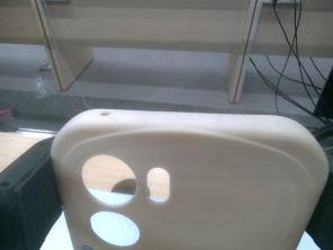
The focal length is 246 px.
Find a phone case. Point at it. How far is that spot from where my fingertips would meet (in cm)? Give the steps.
Where the fingertips would meet: at (167, 145), depth ≈ 11.2 cm
Phone case: at (191, 181), depth ≈ 7.2 cm
Ahead = object depth − fingertip depth = 7.2 − 11.2 = -4.0 cm
Right of the fingertips ≈ 0.4 cm
Down from the fingertips ≈ 0.8 cm
Total distance = √(ahead² + right² + down²) = √((-4.0)² + 0.4² + 0.8²) = 4.1 cm
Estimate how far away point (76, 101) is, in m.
1.64
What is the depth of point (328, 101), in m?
1.11
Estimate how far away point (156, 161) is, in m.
0.07
